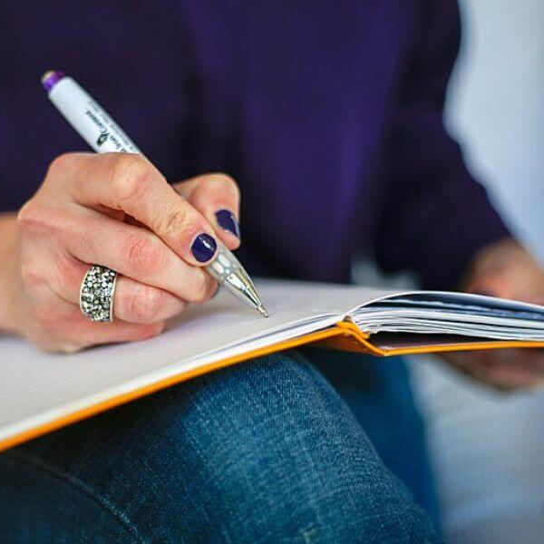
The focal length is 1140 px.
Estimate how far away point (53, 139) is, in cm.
58.9
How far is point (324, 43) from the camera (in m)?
0.611
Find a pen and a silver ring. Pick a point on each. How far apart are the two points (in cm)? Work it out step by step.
Pen: at (121, 142), depth ≈ 45.3 cm
Silver ring: at (98, 294), depth ≈ 41.9 cm
Gap across the image ≈ 6.0 cm
Depth gap = 45.3 - 41.9 = 3.4 cm
Total distance = √(gap across the image² + depth gap²) = √(6.0² + 3.4²) = 6.9 cm
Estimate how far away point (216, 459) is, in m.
0.382
